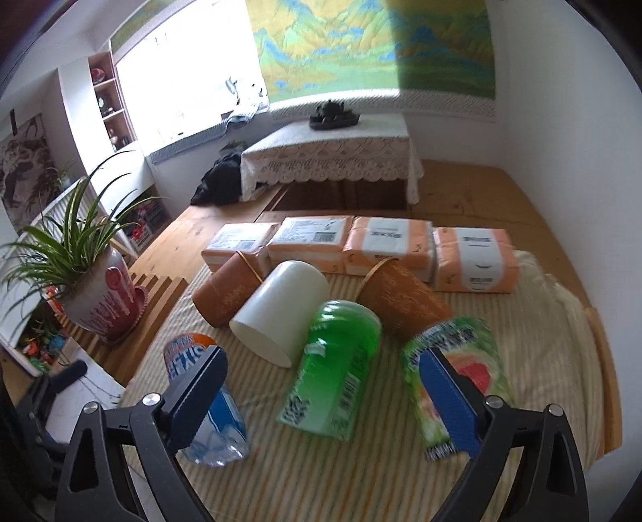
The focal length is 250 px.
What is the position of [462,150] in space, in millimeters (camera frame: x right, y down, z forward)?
(908, -830, 1264)

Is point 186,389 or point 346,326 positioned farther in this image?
point 346,326

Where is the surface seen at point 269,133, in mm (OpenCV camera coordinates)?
(-373, -1019, 1499)

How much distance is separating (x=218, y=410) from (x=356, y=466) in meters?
0.131

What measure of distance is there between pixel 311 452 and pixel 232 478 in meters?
0.087

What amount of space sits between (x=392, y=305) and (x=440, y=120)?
152.9 centimetres

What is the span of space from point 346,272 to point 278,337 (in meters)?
0.153

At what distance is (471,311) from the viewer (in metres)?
0.259

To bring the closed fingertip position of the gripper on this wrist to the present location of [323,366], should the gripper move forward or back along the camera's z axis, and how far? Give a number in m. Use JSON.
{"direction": "forward", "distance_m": 0.059}

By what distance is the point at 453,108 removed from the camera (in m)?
1.083

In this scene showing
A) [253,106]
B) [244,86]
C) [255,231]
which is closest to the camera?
[255,231]

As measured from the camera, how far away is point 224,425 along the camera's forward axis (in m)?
0.165

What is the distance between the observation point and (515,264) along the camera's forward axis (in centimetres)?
23.5

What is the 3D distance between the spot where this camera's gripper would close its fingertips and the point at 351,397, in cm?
8.1

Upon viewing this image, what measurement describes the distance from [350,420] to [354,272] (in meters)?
0.197

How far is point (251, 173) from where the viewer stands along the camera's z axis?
40.75 inches

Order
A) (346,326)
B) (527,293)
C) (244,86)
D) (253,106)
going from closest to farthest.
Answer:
(346,326) < (527,293) < (253,106) < (244,86)

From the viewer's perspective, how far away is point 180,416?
0.207ft

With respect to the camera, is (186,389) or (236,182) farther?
(236,182)

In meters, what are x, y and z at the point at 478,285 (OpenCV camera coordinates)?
(0.191, 0.009, 0.261)

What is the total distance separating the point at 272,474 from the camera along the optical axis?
174 mm

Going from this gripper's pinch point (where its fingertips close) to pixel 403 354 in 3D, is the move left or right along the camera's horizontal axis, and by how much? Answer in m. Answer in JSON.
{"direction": "right", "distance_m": 0.066}

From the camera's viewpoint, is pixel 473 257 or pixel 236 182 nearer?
pixel 473 257

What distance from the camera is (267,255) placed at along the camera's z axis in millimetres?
356

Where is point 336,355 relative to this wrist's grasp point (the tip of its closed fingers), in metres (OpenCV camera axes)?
(0.011, 0.025, 0.064)

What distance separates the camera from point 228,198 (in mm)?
1336

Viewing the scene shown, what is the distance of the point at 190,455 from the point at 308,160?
3.299ft
